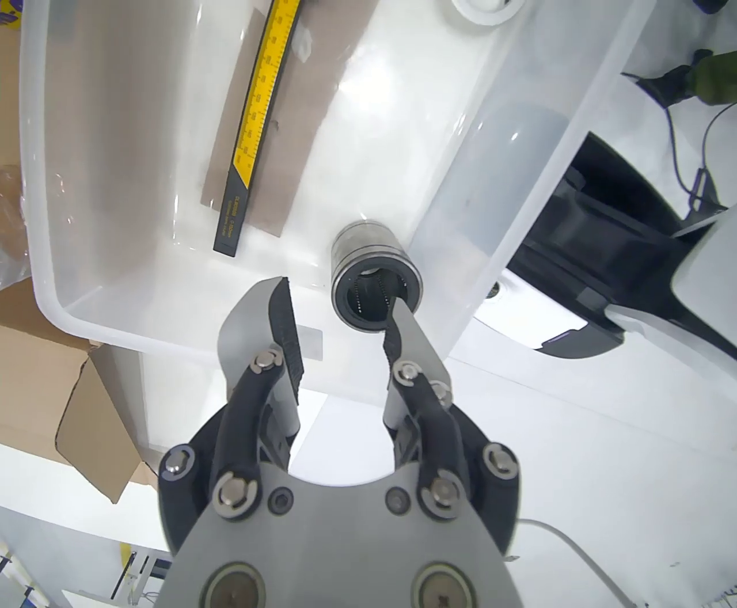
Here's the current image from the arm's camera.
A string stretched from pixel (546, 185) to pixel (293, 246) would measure 16 cm.
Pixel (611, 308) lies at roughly 58 cm from the camera.
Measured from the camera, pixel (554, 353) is 76 cm away.
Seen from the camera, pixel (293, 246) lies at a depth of 21 cm.
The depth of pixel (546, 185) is 11 cm.
